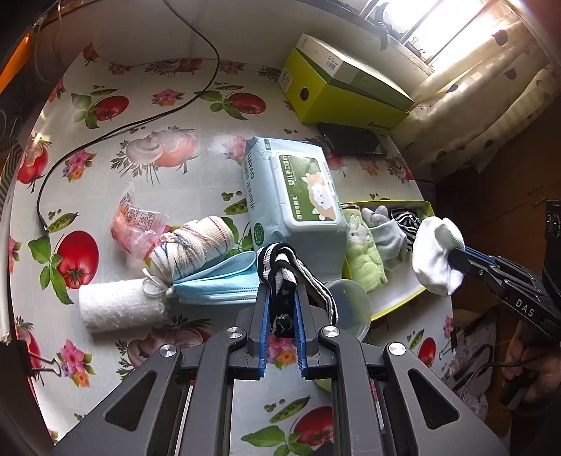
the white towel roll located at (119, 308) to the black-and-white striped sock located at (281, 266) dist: 16.3 cm
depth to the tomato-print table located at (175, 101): 27.6 cm
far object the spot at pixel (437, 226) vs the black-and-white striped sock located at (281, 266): the spot at pixel (437, 226)
